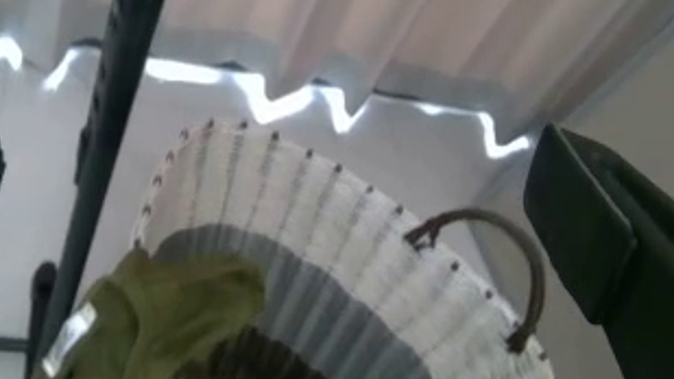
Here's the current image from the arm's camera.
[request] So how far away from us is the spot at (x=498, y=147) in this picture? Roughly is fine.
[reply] It's 5 feet away.
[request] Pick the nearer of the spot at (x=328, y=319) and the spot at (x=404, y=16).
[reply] The spot at (x=328, y=319) is closer.
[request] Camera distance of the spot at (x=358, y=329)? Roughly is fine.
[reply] Its depth is about 3 feet.
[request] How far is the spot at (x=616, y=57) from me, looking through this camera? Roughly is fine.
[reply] Close to 5 feet.
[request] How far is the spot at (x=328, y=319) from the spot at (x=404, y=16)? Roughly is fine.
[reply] About 2 feet, straight-line.
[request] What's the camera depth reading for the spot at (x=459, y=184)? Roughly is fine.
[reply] About 5 feet.
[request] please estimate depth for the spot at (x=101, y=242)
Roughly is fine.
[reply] 4 feet.
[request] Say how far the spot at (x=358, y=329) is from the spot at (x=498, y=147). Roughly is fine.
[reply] Around 3 feet.
